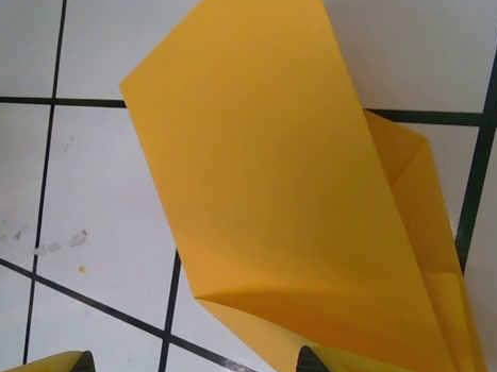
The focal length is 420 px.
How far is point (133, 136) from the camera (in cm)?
19.7
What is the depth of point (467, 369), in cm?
11.7
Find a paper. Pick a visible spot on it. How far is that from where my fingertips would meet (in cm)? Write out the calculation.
Where the fingertips would meet: at (196, 370), depth ≈ 9.3 cm
Paper: at (292, 219), depth ≈ 13.4 cm
Ahead = object depth − fingertip depth = 13.4 − 9.3 = 4.1 cm
Right of the fingertips ≈ 3.1 cm
Down from the fingertips ≈ -3.3 cm
Total distance = √(ahead² + right² + down²) = √(4.1² + 3.1² + (-3.3)²) = 6.1 cm
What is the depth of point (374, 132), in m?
0.13
